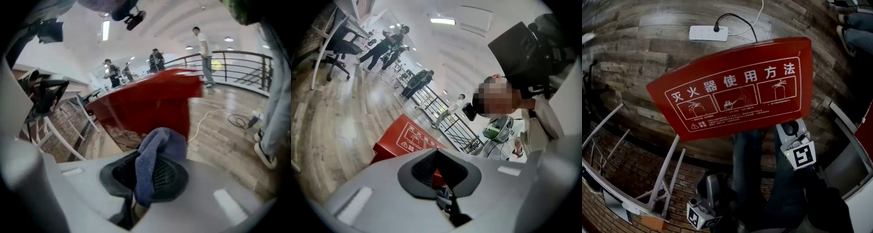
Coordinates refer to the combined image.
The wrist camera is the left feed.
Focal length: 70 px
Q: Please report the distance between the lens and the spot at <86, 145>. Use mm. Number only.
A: 867
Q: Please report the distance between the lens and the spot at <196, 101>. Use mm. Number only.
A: 1021
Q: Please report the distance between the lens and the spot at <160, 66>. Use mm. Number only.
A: 1881
